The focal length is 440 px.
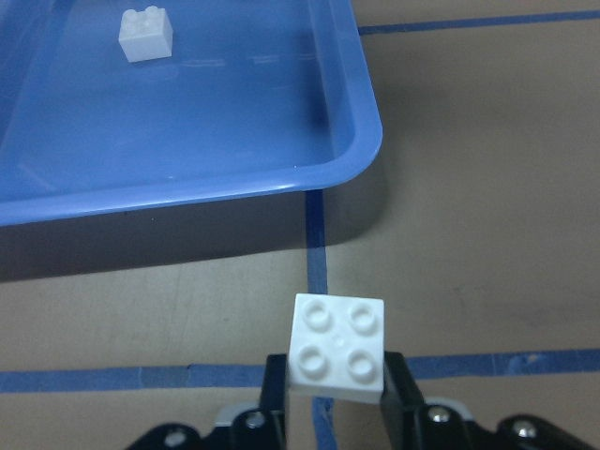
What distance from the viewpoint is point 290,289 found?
221 millimetres

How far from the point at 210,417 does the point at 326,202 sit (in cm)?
12.5

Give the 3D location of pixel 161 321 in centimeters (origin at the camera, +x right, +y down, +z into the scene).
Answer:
(-7.0, 4.8, 21.8)

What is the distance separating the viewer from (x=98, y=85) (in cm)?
31.6

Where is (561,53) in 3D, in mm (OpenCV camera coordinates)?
(177, -117, 296)

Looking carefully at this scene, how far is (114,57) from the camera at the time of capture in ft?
1.09

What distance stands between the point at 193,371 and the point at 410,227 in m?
0.13

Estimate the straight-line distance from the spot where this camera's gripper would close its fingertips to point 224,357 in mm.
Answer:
67

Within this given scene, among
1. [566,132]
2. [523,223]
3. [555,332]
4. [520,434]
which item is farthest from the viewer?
[566,132]

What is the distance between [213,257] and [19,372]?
108 mm

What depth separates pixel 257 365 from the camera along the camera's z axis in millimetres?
203

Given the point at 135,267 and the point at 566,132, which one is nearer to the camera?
the point at 135,267

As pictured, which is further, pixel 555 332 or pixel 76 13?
pixel 76 13

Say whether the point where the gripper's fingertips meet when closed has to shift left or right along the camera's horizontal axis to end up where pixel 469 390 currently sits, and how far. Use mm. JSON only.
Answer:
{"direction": "right", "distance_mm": 61}

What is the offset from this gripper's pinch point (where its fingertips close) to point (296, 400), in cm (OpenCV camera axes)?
(-1.4, 1.9, 3.1)

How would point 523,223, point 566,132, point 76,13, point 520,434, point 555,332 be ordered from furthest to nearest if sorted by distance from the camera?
point 76,13 > point 566,132 > point 523,223 > point 555,332 > point 520,434

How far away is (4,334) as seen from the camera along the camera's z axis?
0.726 ft

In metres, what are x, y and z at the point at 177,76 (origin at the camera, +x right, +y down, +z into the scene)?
(-0.090, -0.107, 0.314)

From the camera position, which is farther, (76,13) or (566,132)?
(76,13)

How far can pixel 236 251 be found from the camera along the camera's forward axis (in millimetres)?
235

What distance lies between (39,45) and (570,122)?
392 millimetres

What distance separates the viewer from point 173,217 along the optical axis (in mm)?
250

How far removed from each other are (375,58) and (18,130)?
0.829 ft

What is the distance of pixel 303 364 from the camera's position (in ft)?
0.47

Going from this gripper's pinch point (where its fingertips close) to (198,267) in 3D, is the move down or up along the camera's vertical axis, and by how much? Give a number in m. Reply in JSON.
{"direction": "up", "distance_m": 0.035}

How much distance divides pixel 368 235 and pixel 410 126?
0.276 ft

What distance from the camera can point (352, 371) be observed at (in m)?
0.14
